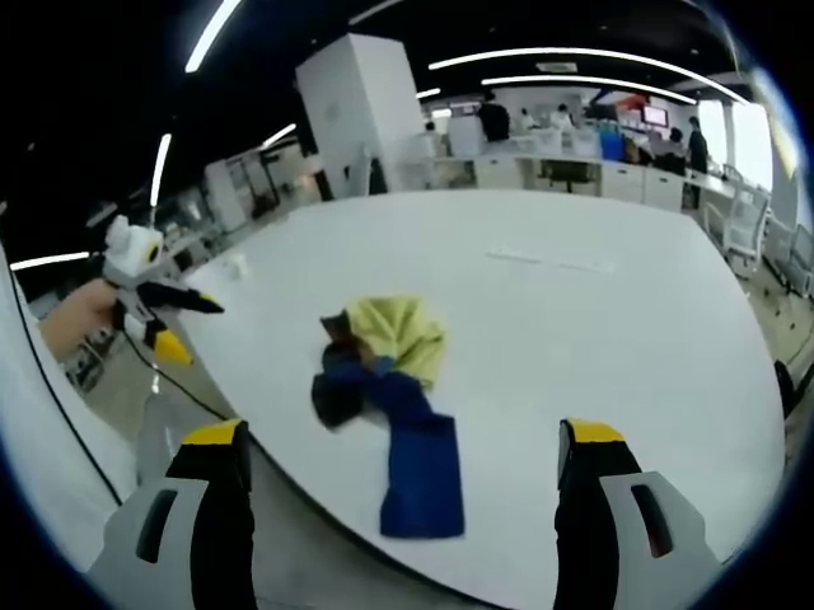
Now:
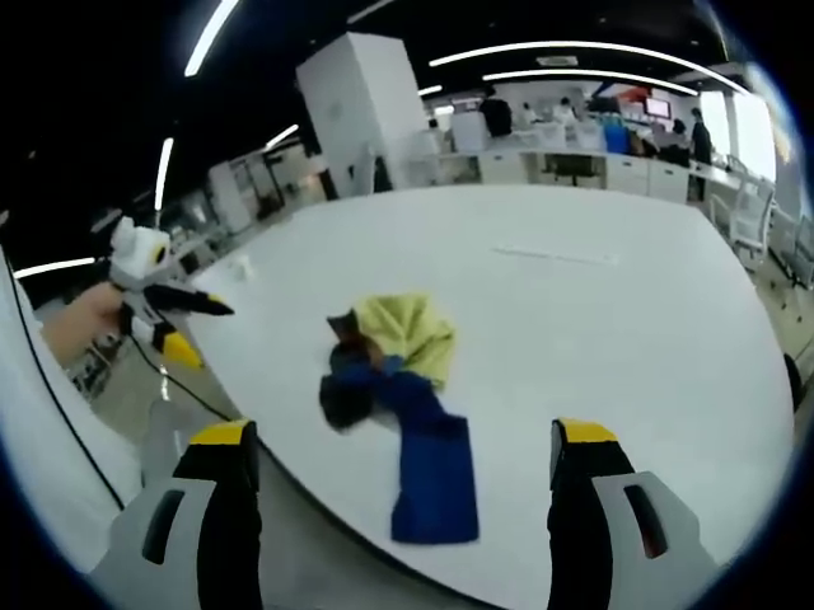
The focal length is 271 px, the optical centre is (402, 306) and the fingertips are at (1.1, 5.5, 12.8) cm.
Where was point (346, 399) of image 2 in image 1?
[337, 398]
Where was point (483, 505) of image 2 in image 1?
[469, 501]
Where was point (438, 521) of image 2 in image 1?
[424, 516]
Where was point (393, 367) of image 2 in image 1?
[384, 367]
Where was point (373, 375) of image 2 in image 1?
[364, 375]
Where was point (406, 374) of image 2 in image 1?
[396, 374]
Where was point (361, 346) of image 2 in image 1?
[353, 346]
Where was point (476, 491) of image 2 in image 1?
[462, 487]
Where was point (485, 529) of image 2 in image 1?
[470, 524]
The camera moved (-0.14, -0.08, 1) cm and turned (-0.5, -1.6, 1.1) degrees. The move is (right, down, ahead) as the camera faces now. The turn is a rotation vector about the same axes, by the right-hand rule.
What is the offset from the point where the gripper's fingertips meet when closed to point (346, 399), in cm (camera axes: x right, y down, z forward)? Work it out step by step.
In image 1: (337, 398)
Lens distortion: small
With the camera's turn undone = (337, 398) rotated by (0.5, 1.6, -1.1) degrees = (347, 396)
Parallax in y = 396 - 399 = -3 px, too small to triangulate
Estimated depth: about 34.8 cm
Right of the camera: about -7.6 cm
Down from the camera: about 12.8 cm
Offset = (right, down, depth) - fingertips = (-7.6, 12.8, 34.8) - (1.1, 5.5, 12.8) = (-8.7, 7.3, 22.0) cm
Between the fingers? no
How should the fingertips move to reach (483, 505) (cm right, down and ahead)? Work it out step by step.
In image 1: (469, 501)
Lens distortion: too large to triangulate
Estimated depth: about 20.1 cm
Right of the camera: about 7.9 cm
Down from the camera: about 19.3 cm
Offset = (right, down, depth) - fingertips = (7.9, 19.3, 20.1) - (1.1, 5.5, 12.8) = (6.8, 13.8, 7.3) cm
Between the fingers? no
